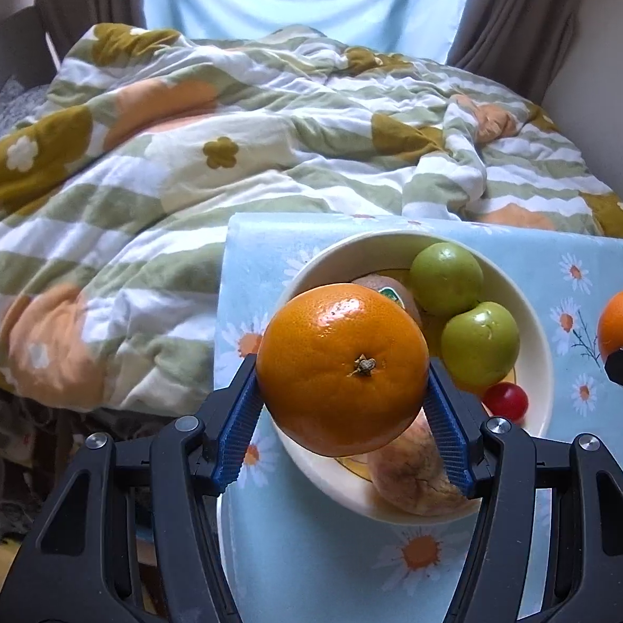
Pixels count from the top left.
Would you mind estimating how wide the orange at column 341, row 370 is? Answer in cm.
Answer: 5.2 cm
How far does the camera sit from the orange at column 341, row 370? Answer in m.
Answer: 0.083 m
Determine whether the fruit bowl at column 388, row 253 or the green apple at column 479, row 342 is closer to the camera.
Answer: the green apple
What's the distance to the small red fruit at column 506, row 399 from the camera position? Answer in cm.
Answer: 18.5 cm
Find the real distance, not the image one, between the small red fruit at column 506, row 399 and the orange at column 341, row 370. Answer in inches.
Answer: 6.2 in
